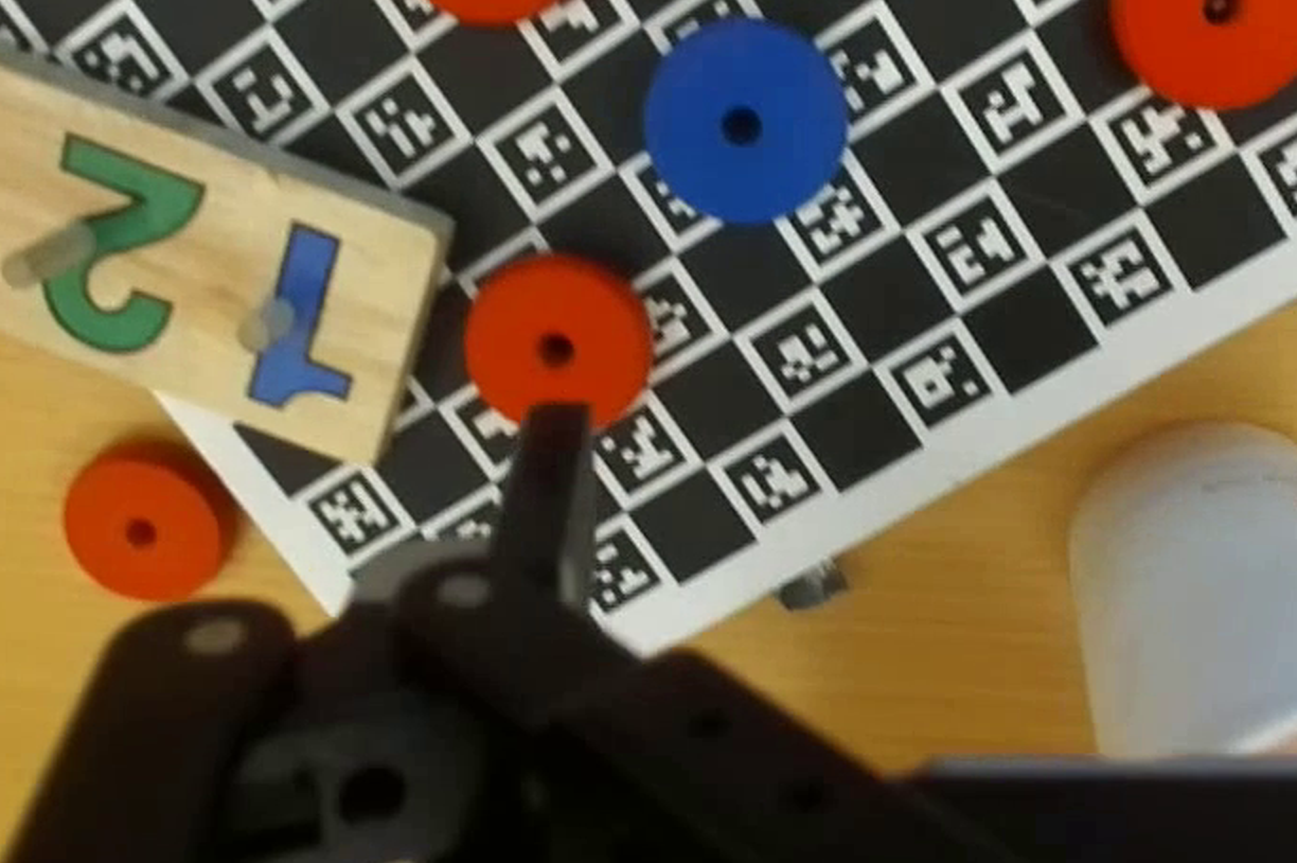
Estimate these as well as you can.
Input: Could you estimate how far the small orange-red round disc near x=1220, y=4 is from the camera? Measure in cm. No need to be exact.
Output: 25 centimeters.
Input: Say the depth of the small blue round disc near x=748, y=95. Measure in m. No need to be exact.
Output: 0.25 meters.
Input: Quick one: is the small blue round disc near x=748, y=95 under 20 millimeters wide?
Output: Nope.
